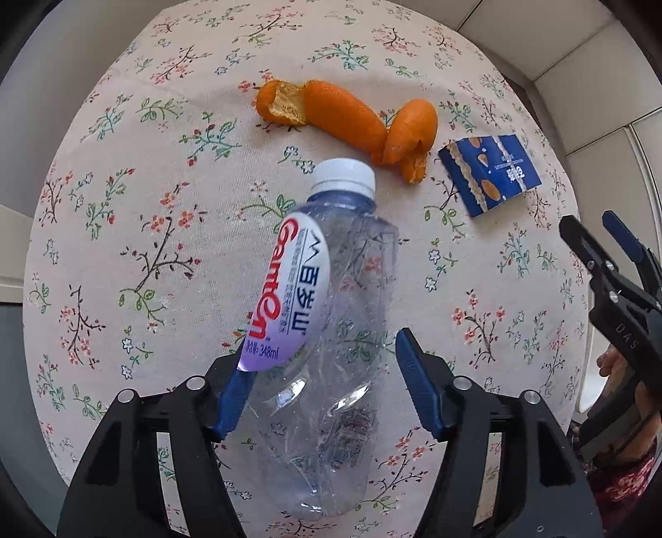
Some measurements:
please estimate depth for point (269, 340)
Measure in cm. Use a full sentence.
In camera coordinates, point (269, 340) has a depth of 8.6 cm.
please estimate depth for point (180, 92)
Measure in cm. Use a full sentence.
In camera coordinates, point (180, 92) has a depth of 12.9 cm.
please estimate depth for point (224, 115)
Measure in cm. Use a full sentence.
In camera coordinates, point (224, 115) has a depth of 13.6 cm.
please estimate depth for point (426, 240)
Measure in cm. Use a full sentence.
In camera coordinates, point (426, 240) has a depth of 15.6 cm.
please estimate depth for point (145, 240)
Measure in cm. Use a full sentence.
In camera coordinates, point (145, 240) has a depth of 12.2 cm.
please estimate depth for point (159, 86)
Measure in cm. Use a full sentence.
In camera coordinates, point (159, 86) has a depth of 12.6 cm.
